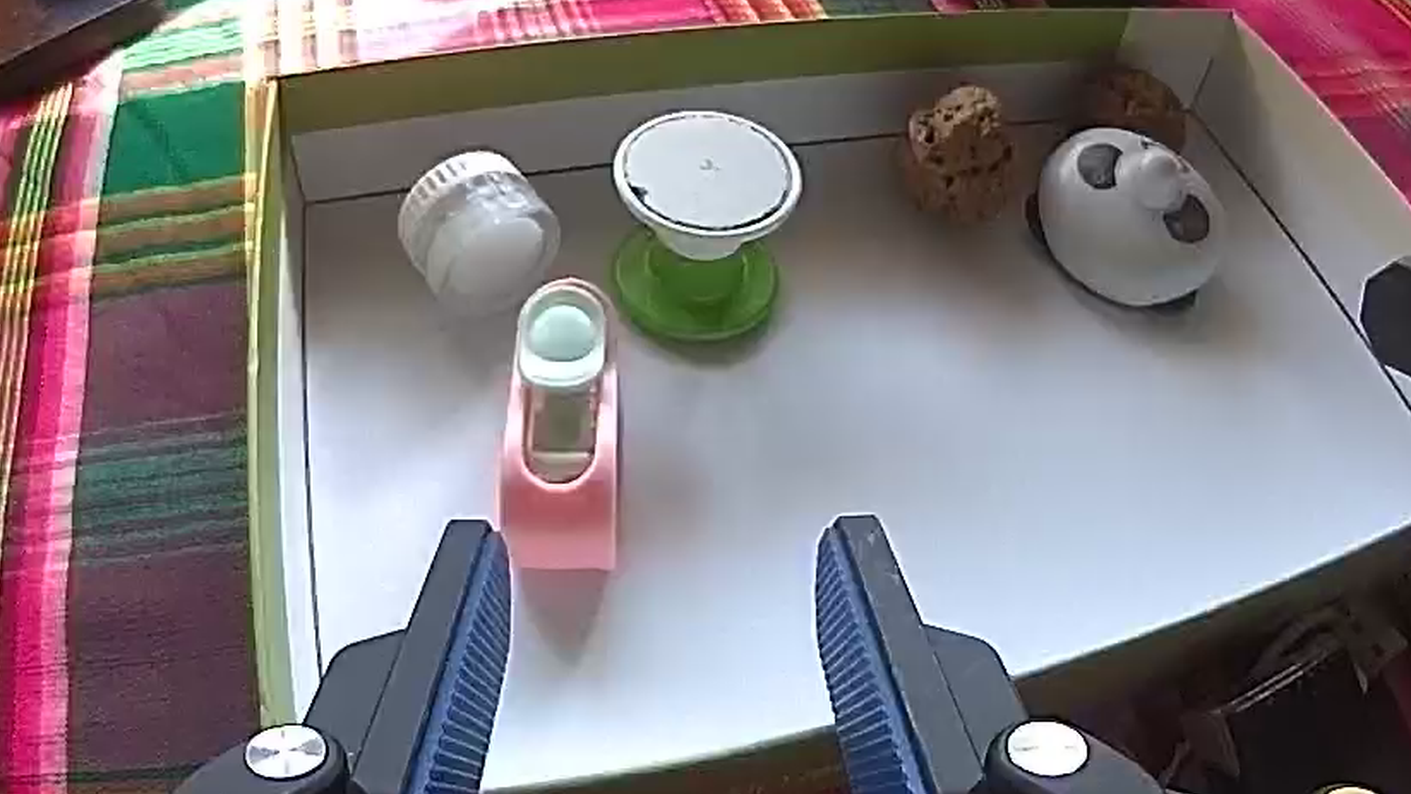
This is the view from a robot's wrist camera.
> How wide should I open the fingers to get around the pink holder?
1.7 cm
> Now determine: the phone at pixel (35, 14) or the pink holder, which is farther from the camera?
A) the pink holder B) the phone
B
